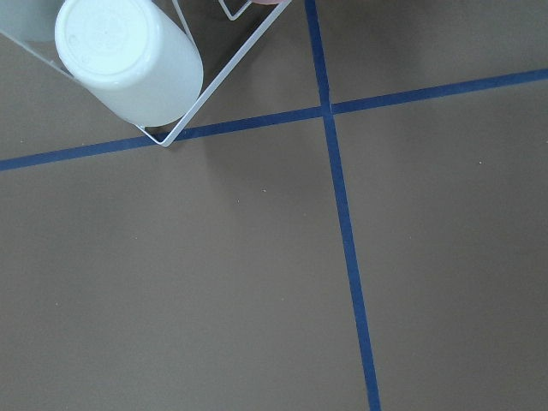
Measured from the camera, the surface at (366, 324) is 14 inches away.
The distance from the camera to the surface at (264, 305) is 14 inches.
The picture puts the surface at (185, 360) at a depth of 14 inches.
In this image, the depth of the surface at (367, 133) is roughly 14 inches.
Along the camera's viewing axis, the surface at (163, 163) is 15 inches out.
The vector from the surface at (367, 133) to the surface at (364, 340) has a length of 7 inches.
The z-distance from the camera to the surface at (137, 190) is 15 inches.
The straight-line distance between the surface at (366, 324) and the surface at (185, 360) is 7 inches.
